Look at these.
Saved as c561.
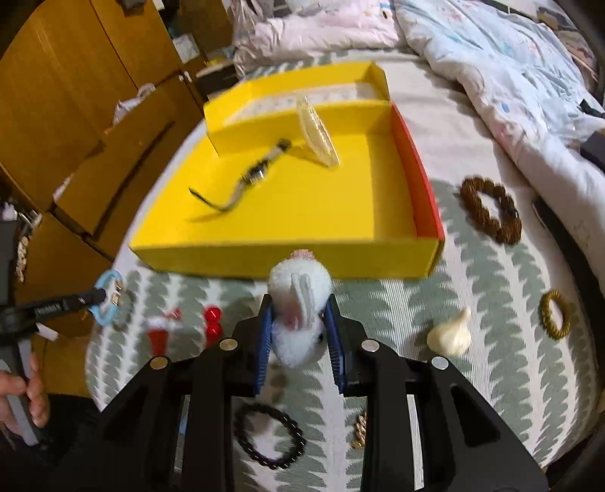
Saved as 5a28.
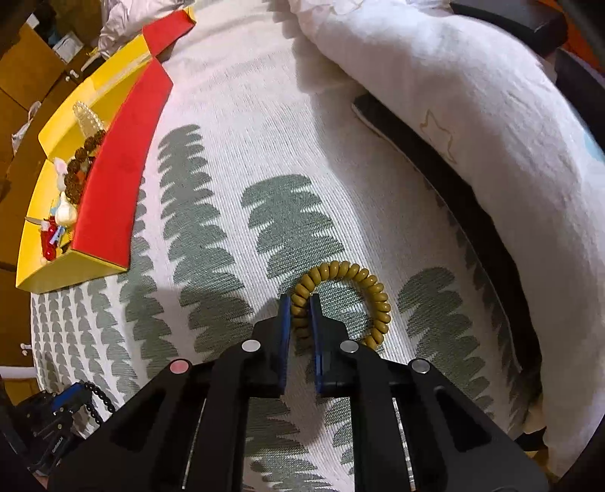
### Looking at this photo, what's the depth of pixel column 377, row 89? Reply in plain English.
The camera is 13.2 cm from pixel column 377, row 89.

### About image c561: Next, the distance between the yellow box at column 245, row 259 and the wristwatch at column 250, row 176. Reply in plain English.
About 15.5 cm.

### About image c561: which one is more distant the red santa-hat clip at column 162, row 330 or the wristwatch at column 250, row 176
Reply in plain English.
The wristwatch.

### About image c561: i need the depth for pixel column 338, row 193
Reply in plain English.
The depth is 26.3 cm.

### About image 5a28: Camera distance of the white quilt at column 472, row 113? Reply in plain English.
The camera is 6.8 cm from the white quilt at column 472, row 113.

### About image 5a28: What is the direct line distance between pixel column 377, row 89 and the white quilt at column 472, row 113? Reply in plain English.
Around 8.4 cm, point to point.

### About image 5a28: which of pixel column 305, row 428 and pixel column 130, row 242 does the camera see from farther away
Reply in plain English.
Looks like pixel column 130, row 242.

